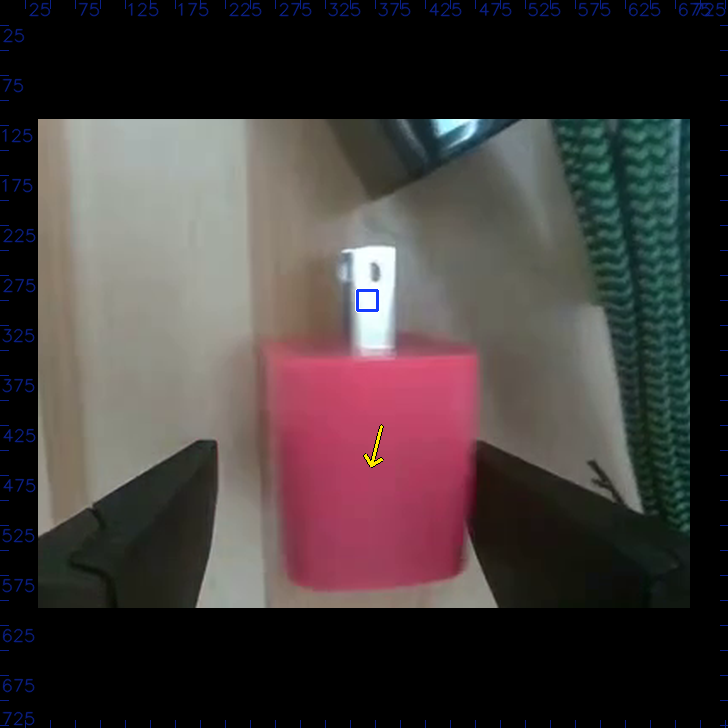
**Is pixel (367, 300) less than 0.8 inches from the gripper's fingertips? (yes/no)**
no

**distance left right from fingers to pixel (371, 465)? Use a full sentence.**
I need to move sideways to line up with pixel (371, 465), and the move is 0.1 inches to the right.

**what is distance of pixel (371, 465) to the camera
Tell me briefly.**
The range from the camera to pixel (371, 465) is 3.4 inches.

